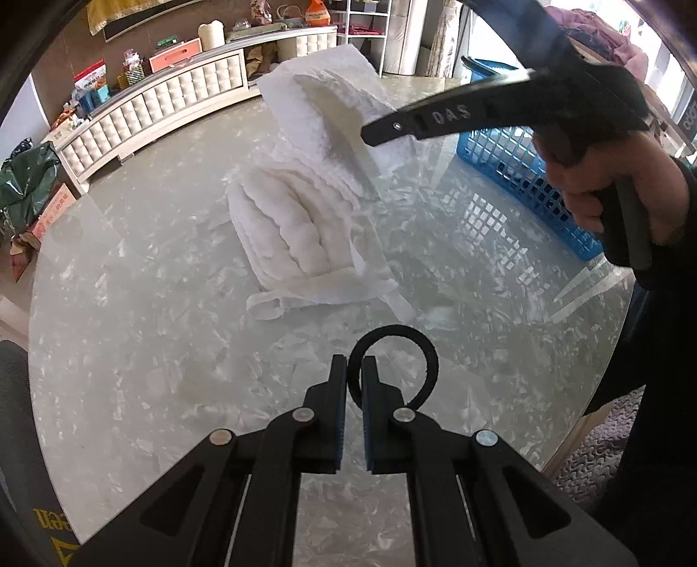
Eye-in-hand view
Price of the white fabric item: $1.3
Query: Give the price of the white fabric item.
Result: $1.3
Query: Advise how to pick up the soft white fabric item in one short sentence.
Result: Pinch a loose edge gently and lift it slowly so it doesn't bunch up.
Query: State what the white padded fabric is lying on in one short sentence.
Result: The white padded fabric is lying on a shiny, pale grey marbled table.
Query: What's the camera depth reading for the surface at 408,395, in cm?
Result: 16.1 centimetres
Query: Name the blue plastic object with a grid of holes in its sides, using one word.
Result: Basket
